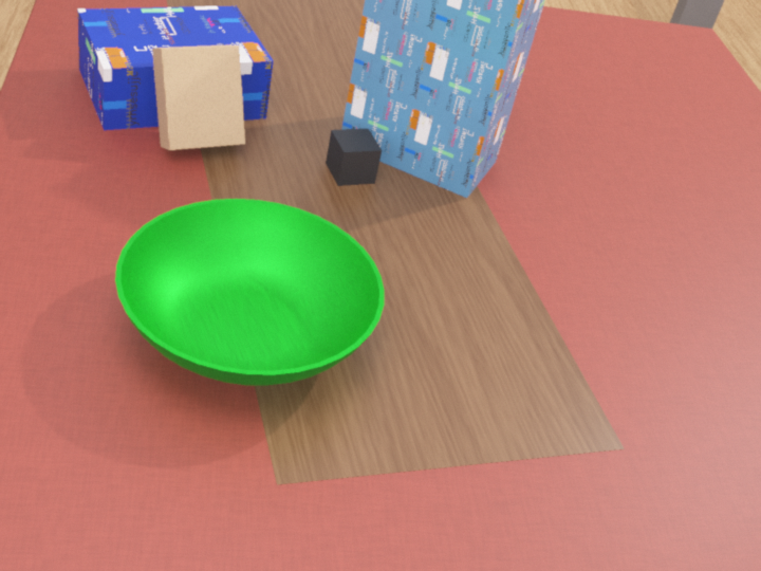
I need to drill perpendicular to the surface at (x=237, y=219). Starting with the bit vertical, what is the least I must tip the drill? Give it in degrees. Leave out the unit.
59

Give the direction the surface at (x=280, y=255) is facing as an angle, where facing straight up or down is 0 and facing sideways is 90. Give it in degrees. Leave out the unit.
40

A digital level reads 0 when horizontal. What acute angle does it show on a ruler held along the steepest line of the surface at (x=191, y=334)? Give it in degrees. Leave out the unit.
2

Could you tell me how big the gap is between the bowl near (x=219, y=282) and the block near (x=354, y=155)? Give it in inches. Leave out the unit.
4

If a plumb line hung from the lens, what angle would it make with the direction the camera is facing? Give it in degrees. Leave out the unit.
51

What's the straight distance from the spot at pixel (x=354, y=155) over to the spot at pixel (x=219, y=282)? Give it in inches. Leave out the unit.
6

